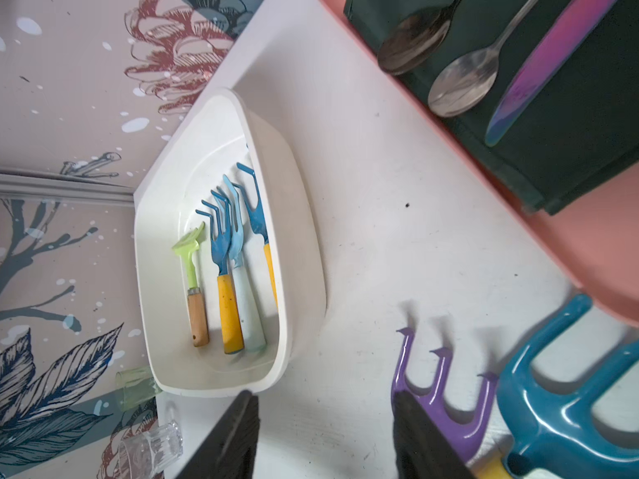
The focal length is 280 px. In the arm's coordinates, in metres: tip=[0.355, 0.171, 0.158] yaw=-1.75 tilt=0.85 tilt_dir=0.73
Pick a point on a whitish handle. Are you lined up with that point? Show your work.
Whitish handle: pixel (247, 307)
Going straight down, the gripper lands at: (458, 321)
Gap right in the image ≈ -0.257 m
Gap up in the image ≈ -0.023 m (measured in the arm's xy plane; from this camera angle, the point appears above the landing spot)
Image right, in the arm's axes = (cos(yaw), sin(yaw)) = (cos(-1.75), sin(-1.75)) = (-0.178, -0.984)
Image up, in the arm's axes = (-sin(yaw), cos(yaw)) = (0.984, -0.178)
Move = gap right * image right + gap up * image up = -0.257 * (-0.178, -0.984) + (-0.023) * (0.984, -0.178) = (0.023, 0.257) m
Goal = tip + move = (0.355, 0.171) + (0.023, 0.257) = (0.378, 0.428) m
Length of the move = sqrt(0.023^2 + 0.257^2) = 0.258 m
Lined up (within 0.02 m)? 0.258 >= 0.02, so no
